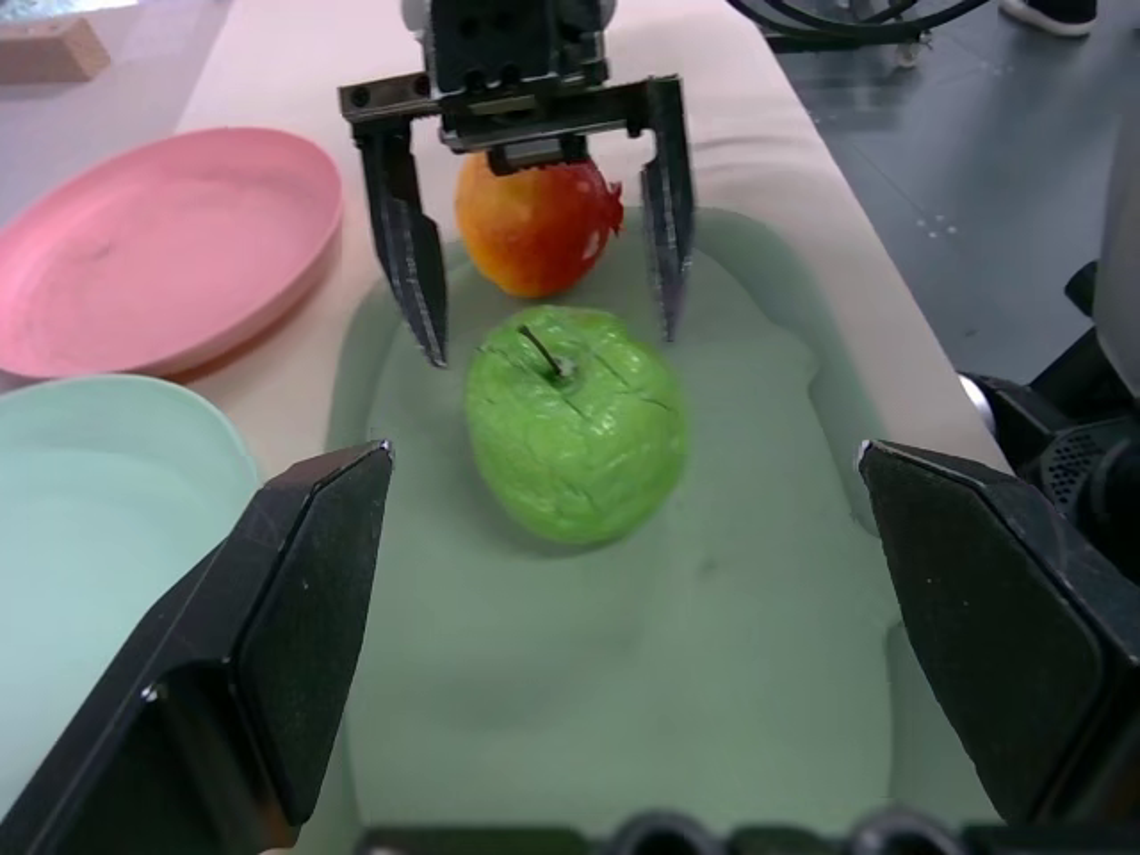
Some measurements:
Give your best guess for how wide the green apple seen at (x=574, y=424) is. Answer in cm. Tell me briefly.
Answer: Something like 7.3 cm.
Give an estimate of the distance between the green apple seen at (x=574, y=424) and the red-and-yellow apple seen at (x=535, y=223). Answer in cm. Tell me briefly.
Answer: Approximately 11.7 cm.
